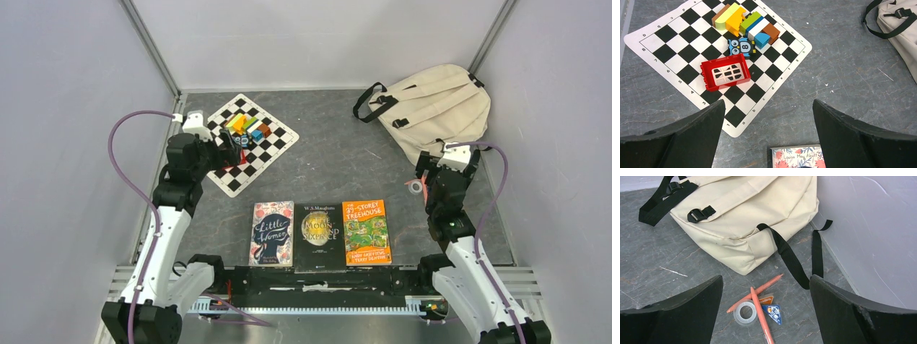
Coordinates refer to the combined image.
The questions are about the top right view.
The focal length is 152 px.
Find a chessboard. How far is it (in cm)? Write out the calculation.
Pixel: (676, 42)
Opposite edges: (677, 8), (774, 93)
Size in the image = √((774 − 677)² + (93 − 8)²) = 129 px
Physical size ≈ 33.3 cm
Depth = focal length × physical size / size in the image = 152 × 33.3 / 129 = 39.2 cm
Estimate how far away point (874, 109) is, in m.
0.449
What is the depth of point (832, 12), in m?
0.511
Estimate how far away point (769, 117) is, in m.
0.371
